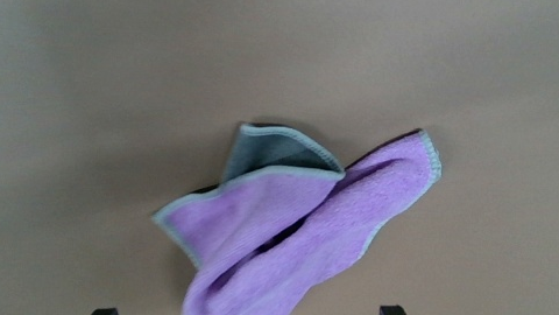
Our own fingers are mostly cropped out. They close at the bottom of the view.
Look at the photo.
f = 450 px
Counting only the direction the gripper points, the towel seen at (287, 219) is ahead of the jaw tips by 11.6 cm.
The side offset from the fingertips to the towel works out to 1.5 cm right.
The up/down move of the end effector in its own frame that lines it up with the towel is 0.3 cm up.
